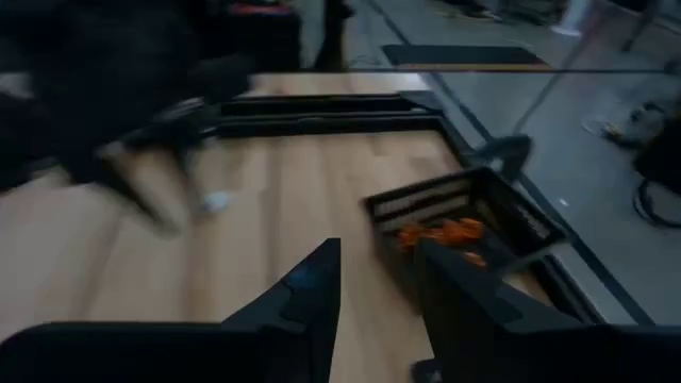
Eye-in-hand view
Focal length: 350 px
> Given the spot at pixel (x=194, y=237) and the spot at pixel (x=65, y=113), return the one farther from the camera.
The spot at pixel (x=194, y=237)
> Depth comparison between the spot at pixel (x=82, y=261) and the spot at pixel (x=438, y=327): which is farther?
The spot at pixel (x=82, y=261)
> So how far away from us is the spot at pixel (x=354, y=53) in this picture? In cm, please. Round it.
266 cm
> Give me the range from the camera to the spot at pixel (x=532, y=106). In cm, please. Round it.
236 cm
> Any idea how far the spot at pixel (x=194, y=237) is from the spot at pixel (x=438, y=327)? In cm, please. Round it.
29 cm
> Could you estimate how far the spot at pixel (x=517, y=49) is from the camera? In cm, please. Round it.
306 cm
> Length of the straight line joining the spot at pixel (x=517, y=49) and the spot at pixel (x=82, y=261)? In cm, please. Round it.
355 cm
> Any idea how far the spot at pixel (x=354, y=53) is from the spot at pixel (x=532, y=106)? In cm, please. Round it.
135 cm
